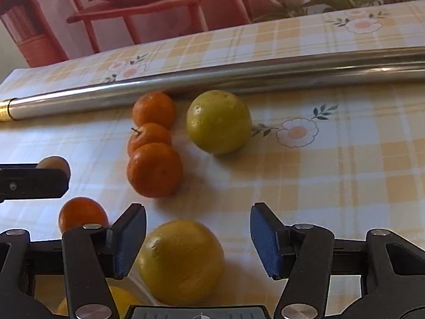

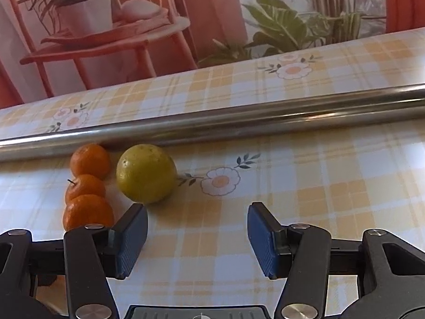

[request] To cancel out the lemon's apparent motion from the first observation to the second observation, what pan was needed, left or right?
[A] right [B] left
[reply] [B] left
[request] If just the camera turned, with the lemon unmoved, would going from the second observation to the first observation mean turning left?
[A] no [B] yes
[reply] [B] yes
